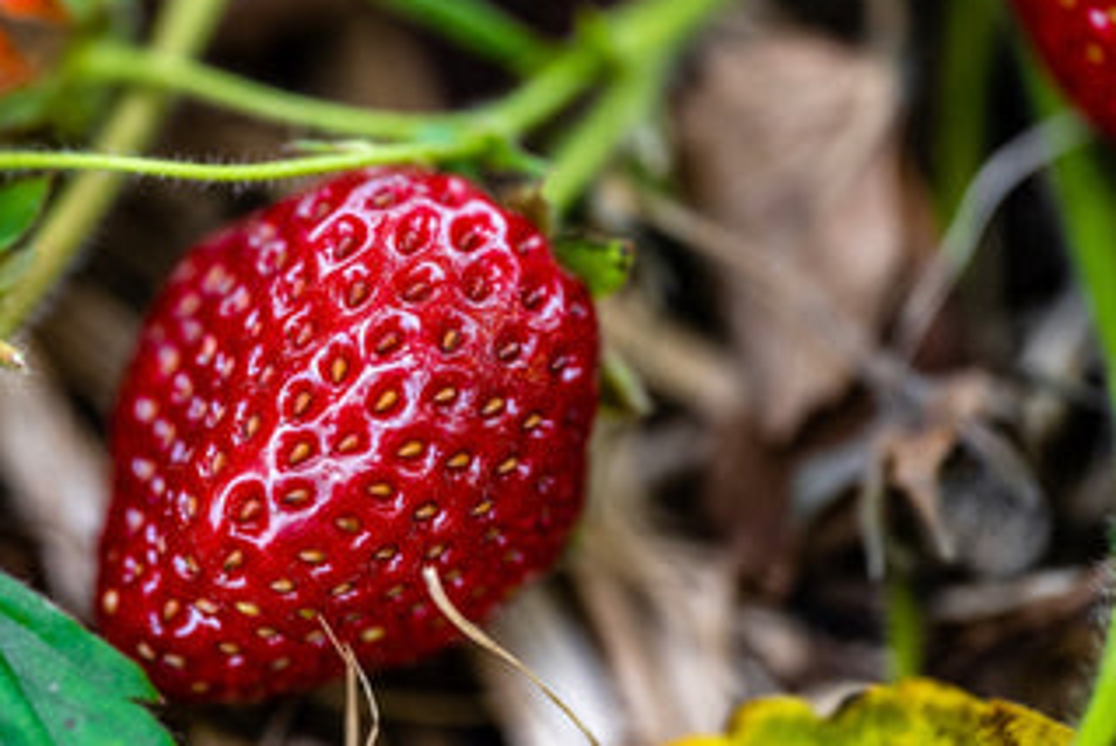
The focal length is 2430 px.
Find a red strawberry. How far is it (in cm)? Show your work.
Pixel: (344, 439)
Opposite edges: (148, 670), (526, 222)
Size in the image = sqrt((526 - 148)**2 + (670 - 222)**2) = 586 px
True size ~ 3.0 cm
Distance = focal length * true size / size in the image = 2430 * 3.0 / 586 = 12.4 cm
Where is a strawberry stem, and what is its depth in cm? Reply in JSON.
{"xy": [215, 166], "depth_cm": 12.6}
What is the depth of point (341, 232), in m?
0.127
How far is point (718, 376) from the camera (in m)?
0.164
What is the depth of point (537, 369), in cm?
12.5
